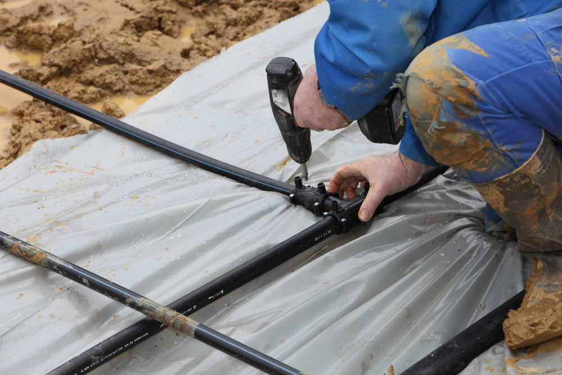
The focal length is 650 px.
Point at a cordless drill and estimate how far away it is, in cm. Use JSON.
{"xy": [300, 137], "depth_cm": 111.1}
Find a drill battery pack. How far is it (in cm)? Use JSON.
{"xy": [385, 120], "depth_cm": 106.4}
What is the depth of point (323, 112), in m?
1.005
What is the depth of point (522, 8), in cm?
86.3
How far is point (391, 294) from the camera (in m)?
0.990
